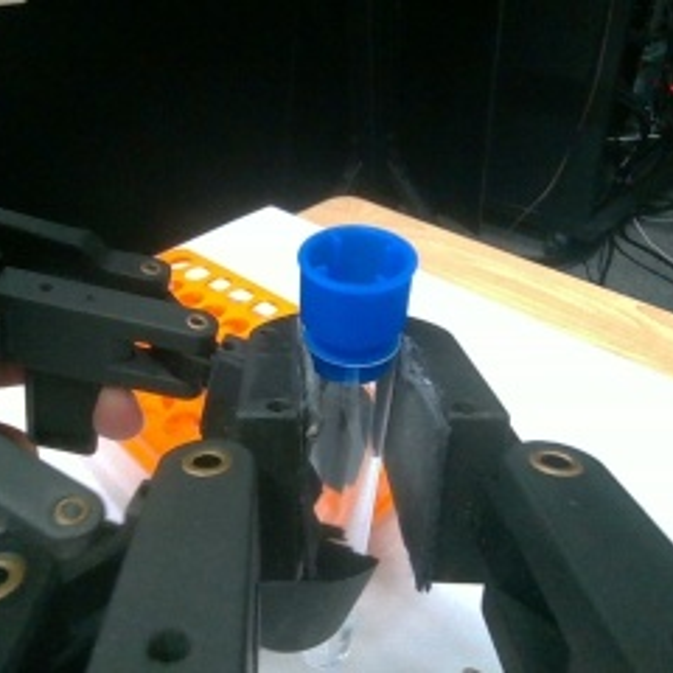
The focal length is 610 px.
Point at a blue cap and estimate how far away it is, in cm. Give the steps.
Location: (357, 259)
Opposite edges: (357, 225), (357, 379)
Apparent size = 379 - 225 = 154 px
Actual size ≈ 1.9 cm
Distance = focal length * actual size / apparent size = 610 * 1.9 / 154 = 7.5 cm
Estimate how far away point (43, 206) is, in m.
1.081
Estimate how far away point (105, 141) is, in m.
1.129
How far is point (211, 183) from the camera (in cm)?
135.4
